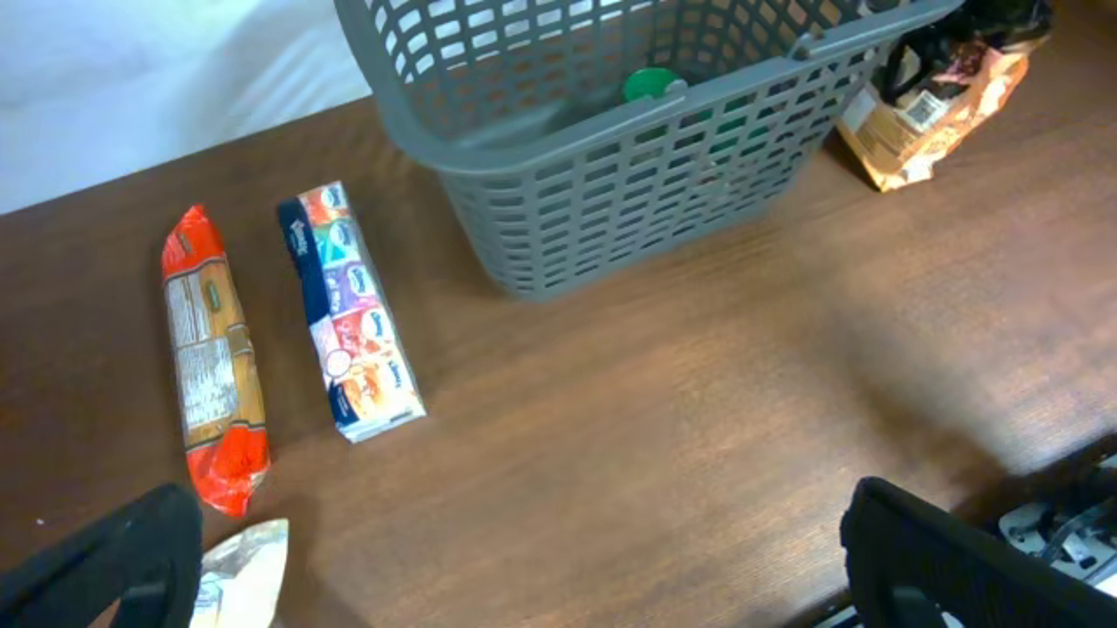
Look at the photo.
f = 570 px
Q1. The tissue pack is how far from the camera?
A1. 53.5cm

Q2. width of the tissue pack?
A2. 7.5cm

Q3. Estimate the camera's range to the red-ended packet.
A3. 53.4cm

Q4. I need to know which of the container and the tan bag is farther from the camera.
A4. the tan bag

